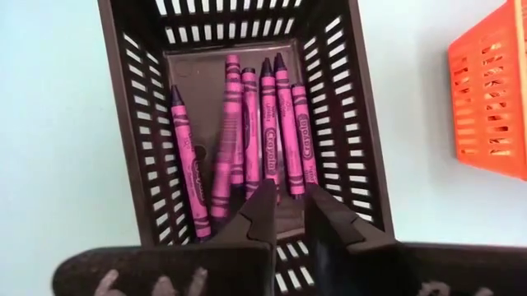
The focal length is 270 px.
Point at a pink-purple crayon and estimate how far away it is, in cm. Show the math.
Location: (295, 177)
Edges: (277, 53), (298, 198)
Size in the image = sqrt((298 - 277)^2 + (198 - 53)^2) = 147 px
Physical size: about 8.7 cm
Distance = focal length * physical size / size in the image = 270 * 8.7 / 147 = 16.0 cm
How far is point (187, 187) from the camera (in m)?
0.141
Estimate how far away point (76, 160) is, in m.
0.149
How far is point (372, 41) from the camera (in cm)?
18.5
